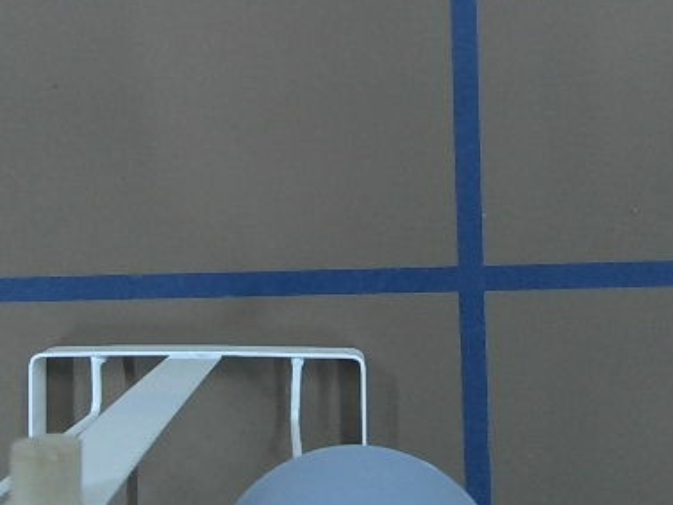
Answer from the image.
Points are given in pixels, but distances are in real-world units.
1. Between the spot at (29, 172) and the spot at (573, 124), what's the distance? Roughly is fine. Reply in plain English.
The segment joining the spot at (29, 172) and the spot at (573, 124) has a length of 21 cm.
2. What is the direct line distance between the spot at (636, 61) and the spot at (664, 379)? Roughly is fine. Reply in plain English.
A string stretched from the spot at (636, 61) to the spot at (664, 379) would measure 12 cm.
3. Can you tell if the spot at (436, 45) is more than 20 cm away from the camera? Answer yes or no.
yes
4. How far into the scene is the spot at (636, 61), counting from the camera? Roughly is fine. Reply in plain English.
The spot at (636, 61) appears at a camera distance of 31 cm.
